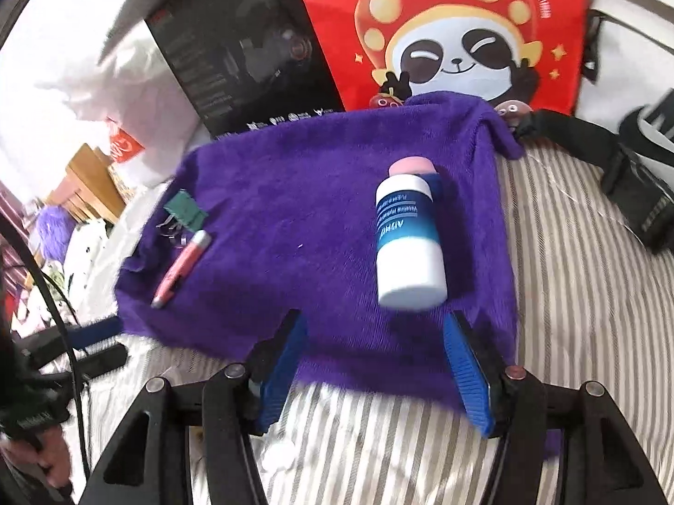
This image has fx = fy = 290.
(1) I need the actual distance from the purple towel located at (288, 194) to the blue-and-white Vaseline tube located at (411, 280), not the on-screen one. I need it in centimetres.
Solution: Around 15.5 cm.
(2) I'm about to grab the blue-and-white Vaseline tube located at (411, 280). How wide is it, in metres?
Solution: Around 0.033 m.
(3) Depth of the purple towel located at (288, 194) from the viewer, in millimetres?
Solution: Around 240 mm.
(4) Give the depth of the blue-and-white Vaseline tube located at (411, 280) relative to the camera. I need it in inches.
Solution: Around 5.2 in.
